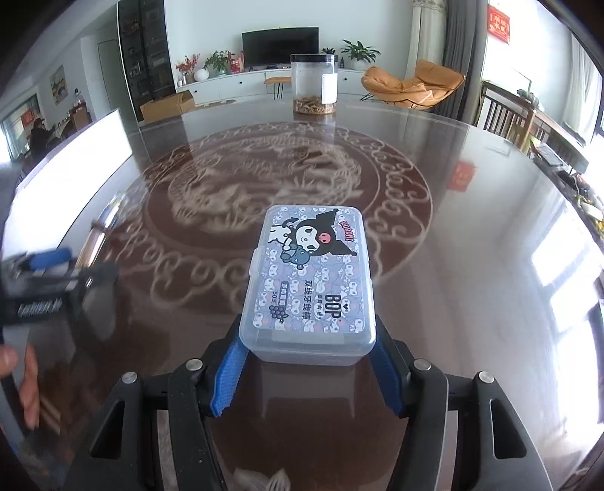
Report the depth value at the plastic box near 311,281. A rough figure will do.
about 10 cm
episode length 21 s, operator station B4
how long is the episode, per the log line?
21 s
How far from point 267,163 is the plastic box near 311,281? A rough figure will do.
about 19 cm
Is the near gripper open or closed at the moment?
partly open, around a box
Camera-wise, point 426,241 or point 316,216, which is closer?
point 316,216
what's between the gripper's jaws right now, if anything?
a plastic box with a cartoon label
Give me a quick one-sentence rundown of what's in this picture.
A gripper with blue-padded jaws is at a small plastic box with a cartoon label, over a shiny dark table with an ornate round pattern, with a jar and a living room behind.
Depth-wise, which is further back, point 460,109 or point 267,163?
point 460,109
